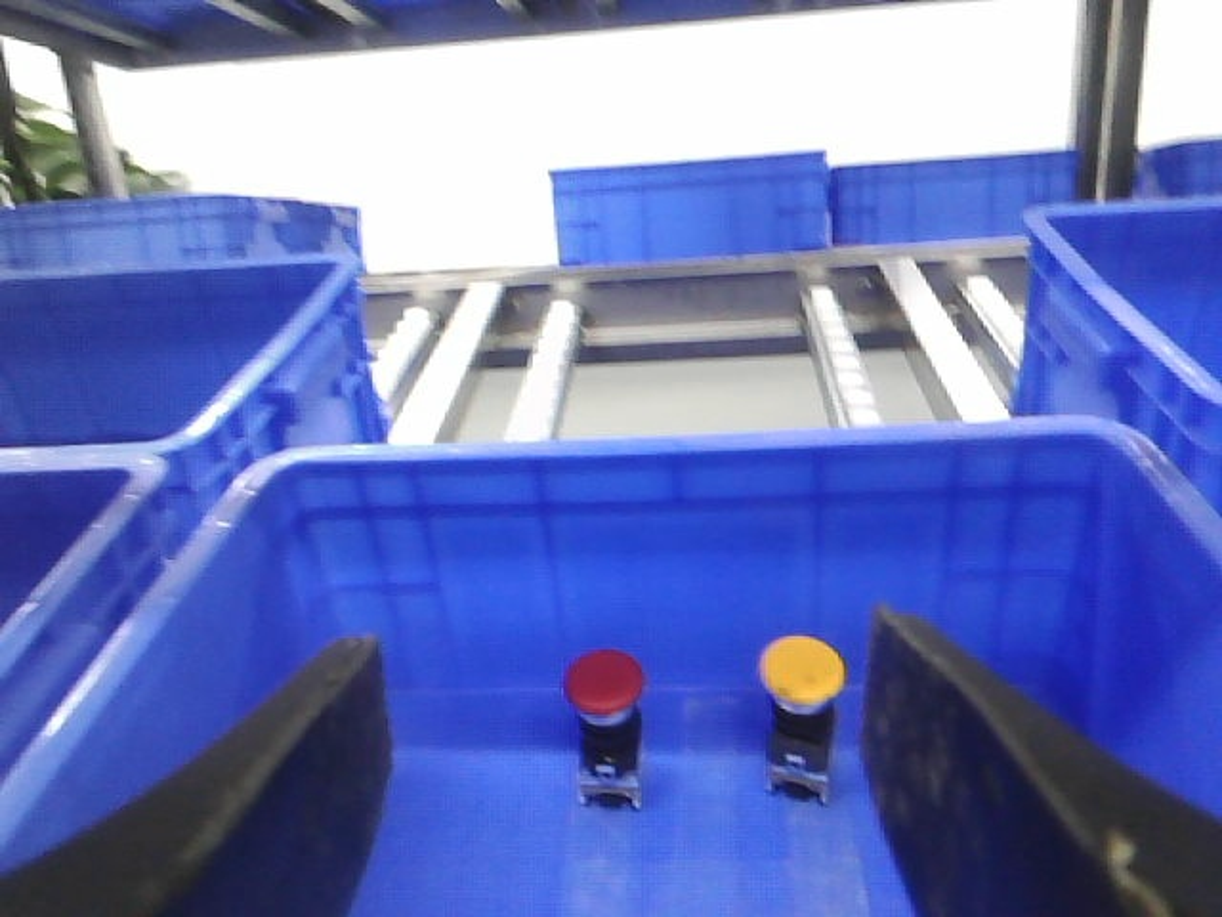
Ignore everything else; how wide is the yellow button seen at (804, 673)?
around 3.7cm
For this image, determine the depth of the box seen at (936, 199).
around 155.8cm
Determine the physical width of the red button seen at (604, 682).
around 3.7cm
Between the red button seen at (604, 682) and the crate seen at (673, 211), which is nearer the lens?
the red button
